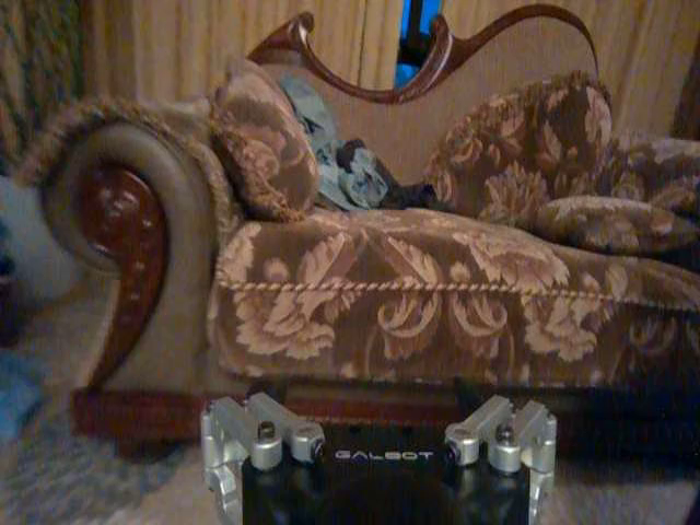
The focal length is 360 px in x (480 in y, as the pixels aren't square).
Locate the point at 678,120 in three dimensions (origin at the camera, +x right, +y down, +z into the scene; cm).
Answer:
(225.6, -76.5, 247.7)

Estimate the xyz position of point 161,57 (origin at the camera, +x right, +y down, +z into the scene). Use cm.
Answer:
(-108.1, -87.5, 196.8)

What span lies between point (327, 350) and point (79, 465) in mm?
634

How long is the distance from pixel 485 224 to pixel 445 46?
0.74 m

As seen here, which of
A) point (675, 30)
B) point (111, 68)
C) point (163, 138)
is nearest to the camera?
point (163, 138)

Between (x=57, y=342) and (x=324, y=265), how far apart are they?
39.28 inches

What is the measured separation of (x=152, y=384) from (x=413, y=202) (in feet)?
3.12

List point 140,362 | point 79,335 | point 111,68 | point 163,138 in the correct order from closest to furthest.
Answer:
point 163,138
point 140,362
point 79,335
point 111,68

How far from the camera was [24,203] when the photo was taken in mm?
1198

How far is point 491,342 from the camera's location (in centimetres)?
76.7

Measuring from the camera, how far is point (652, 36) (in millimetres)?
2339

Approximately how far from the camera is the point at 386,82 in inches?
83.35

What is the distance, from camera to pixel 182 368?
775 millimetres

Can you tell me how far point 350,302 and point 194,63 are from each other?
71.15 inches

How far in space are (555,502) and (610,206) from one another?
66.2 cm

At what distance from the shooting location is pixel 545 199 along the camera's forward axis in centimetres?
138.7

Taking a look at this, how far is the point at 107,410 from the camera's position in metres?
0.77

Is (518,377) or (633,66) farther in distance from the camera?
(633,66)

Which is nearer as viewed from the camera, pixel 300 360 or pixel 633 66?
pixel 300 360

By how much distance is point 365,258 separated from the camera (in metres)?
0.74

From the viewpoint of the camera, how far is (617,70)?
236.2 centimetres

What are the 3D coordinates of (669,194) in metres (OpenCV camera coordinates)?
(1.011, -0.176, 1.139)

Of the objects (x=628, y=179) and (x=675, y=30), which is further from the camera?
(x=675, y=30)
